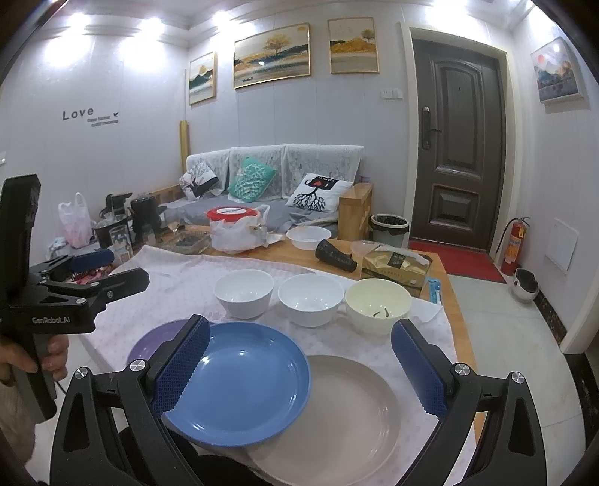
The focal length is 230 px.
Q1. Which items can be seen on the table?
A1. The table holds a blue plate, a purple plate, a beige plate, several bowls, a white plastic bag, a brown package and a dark cylindrical object, among other items.

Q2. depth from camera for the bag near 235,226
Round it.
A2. around 25 inches

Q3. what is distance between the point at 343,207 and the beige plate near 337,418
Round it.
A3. around 42 inches

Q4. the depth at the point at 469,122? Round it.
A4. around 53 inches

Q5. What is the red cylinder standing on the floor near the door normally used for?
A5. It is a fire extinguisher, which is normally used to put out small fires.

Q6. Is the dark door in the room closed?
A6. Yes, it is closed.

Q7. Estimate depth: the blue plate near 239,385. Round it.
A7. around 10 inches

